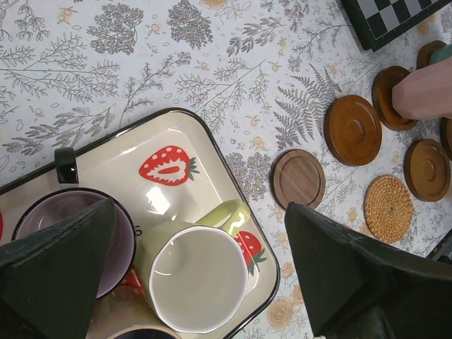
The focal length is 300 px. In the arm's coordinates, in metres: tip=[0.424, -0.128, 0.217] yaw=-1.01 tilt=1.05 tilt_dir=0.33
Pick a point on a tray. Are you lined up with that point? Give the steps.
Tray: pixel (156, 203)
Spot straight below the gripper: (134, 212)
Error right in the image ≈ 0.024 m
Error up in the image ≈ 0.011 m
Image right, in the arm's axes = (cos(yaw), sin(yaw)) = (cos(-1.01), sin(-1.01)) = (0.532, -0.847)
Image up, in the arm's axes = (-sin(yaw), cos(yaw)) = (0.847, 0.532)
Move = error right × image right + error up × image up = 0.024 × (0.532, -0.847) + 0.011 × (0.847, 0.532) = (0.022, -0.014) m
Target = tip + move = (0.424, -0.128) + (0.022, -0.014) = (0.446, -0.142) m
Length of the move = √(0.022² + (-0.014)²) = 0.026 m
Lined up (within 0.02 m)? 0.026 ≥ 0.02, so no
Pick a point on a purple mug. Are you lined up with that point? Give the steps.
Purple mug: pixel (63, 203)
Spot straight below the gripper: (134, 212)
Error right in the image ≈ -0.068 m
Error up in the image ≈ 0.006 m
Image right, in the arm's axes = (cos(yaw), sin(yaw)) = (cos(-1.01), sin(-1.01)) = (0.532, -0.847)
Image up, in the arm's axes = (-sin(yaw), cos(yaw)) = (0.847, 0.532)
Move = error right × image right + error up × image up = -0.068 × (0.532, -0.847) + 0.006 × (0.847, 0.532) = (-0.031, 0.061) m
Target = tip + move = (0.424, -0.128) + (-0.031, 0.061) = (0.393, -0.067) m
Length of the move = √((-0.031)² + 0.061²) = 0.068 m
Lined up (within 0.02 m)? 0.068 ≥ 0.02, so no
